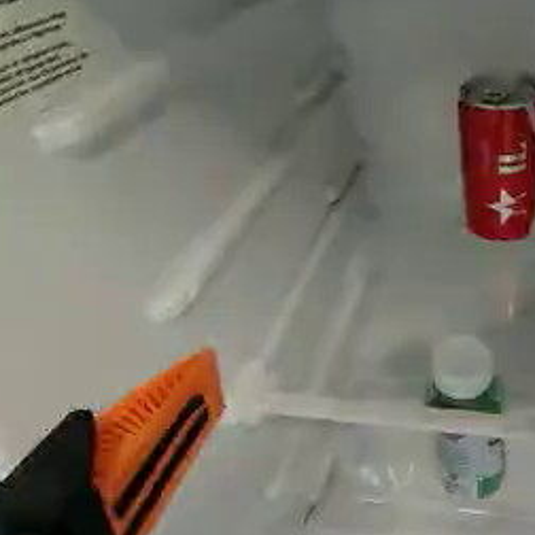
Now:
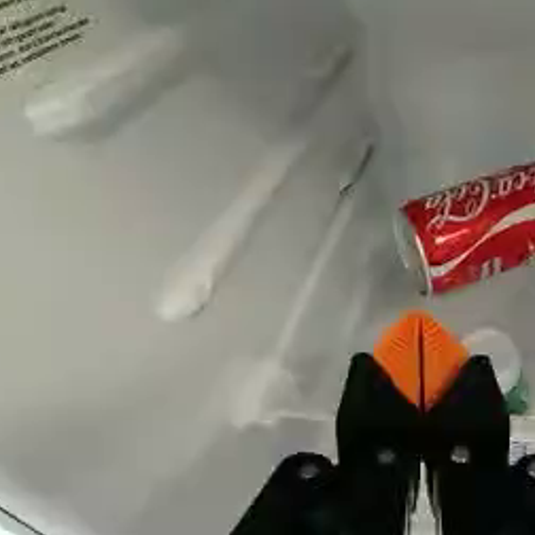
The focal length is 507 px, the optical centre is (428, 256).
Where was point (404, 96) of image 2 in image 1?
[390, 116]
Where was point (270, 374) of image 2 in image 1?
[256, 375]
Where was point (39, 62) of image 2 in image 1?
[45, 90]
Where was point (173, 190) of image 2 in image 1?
[164, 201]
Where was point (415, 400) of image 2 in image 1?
moved
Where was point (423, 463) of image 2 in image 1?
moved
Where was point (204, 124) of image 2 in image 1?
[194, 142]
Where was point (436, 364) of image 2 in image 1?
moved
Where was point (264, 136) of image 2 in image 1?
[252, 154]
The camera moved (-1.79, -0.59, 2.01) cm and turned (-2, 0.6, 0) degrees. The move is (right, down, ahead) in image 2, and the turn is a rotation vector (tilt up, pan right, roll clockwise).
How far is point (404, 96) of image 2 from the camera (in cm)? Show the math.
In image 1: (390, 116)
Lens distortion: small
Without the rotation = (390, 116) rotated by (2, -0.6, 0) degrees = (384, 97)
Parallax in x = 384 - 404 = -20 px
Pixels from centre = 384 - 428 = -44 px
Depth = (focal length * move right - pixels from centre * move ahead) / parallax = (507 * (-1.79) - (-44) * 2.01) / (-20) = (-907.53 - (-88.44)) / (-20) = -819.09 / (-20) = 41.0 cm
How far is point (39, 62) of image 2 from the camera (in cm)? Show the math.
In image 1: (45, 90)
Lens distortion: too large to triangulate
Depth by eye ≈ 14.6 cm
